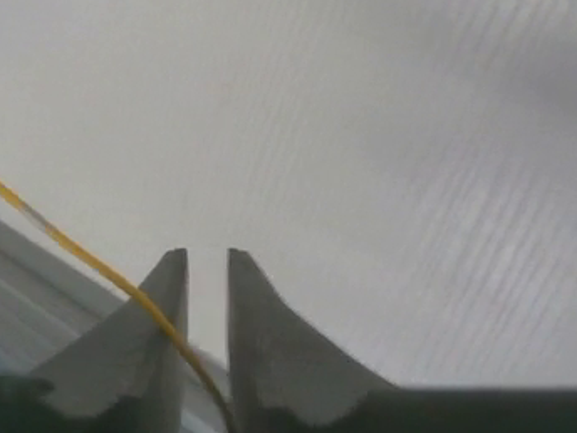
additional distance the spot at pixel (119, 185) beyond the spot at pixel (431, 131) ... 6.8 cm
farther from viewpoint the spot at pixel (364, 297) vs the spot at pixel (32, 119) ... the spot at pixel (32, 119)
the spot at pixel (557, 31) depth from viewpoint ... 23.7 cm
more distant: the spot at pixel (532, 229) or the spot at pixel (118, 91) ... the spot at pixel (118, 91)
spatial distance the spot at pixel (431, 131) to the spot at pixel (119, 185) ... 15.8 cm
